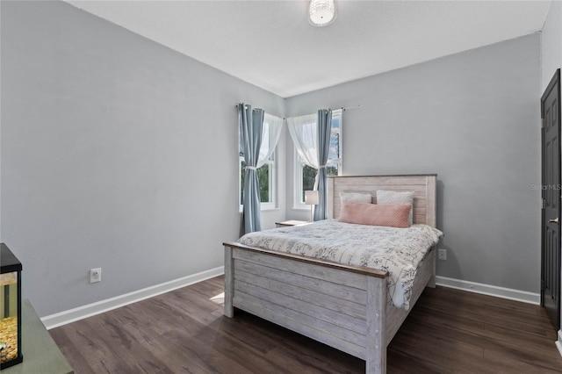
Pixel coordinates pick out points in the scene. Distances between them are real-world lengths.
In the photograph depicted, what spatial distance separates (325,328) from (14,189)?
8.11 ft

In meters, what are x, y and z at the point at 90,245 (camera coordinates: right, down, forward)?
(-1.69, 0.52, 2.48)

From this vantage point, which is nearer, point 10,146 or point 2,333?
point 2,333

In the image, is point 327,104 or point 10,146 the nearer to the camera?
point 10,146

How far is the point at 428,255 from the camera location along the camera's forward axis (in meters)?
2.83

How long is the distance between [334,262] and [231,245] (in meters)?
0.97

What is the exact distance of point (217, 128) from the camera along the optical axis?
11.9ft

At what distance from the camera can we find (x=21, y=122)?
2.12 m

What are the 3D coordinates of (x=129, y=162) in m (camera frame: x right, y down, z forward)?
(-1.49, -0.24, 2.75)

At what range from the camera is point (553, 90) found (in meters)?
2.23

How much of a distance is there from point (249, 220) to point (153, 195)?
4.47 ft

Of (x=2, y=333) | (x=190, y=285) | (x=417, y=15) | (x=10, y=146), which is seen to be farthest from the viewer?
(x=190, y=285)

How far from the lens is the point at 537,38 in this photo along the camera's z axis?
275cm

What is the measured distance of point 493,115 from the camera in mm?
2943

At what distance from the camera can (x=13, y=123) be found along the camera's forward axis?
2084 millimetres

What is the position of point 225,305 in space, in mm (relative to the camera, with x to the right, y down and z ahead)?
(-486, 1038, 2436)

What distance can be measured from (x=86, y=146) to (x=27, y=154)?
405 mm

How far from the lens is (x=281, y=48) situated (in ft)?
10.1

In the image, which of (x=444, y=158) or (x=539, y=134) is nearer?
(x=539, y=134)

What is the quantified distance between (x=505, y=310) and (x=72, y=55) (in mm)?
4452

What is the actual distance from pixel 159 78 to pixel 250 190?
5.77ft

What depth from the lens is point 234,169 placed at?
3859 millimetres

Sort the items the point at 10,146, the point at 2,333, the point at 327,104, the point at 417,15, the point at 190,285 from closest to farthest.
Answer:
the point at 2,333 → the point at 10,146 → the point at 417,15 → the point at 190,285 → the point at 327,104
